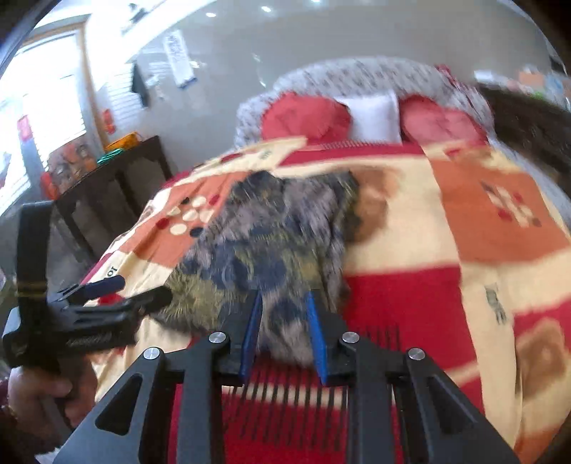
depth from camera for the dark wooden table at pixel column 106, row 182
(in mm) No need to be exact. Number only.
1206

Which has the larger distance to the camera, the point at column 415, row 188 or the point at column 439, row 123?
point at column 439, row 123

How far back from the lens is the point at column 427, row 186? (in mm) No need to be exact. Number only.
280

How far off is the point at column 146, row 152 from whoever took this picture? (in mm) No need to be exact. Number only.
1508

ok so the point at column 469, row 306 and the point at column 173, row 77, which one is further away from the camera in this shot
point at column 173, row 77

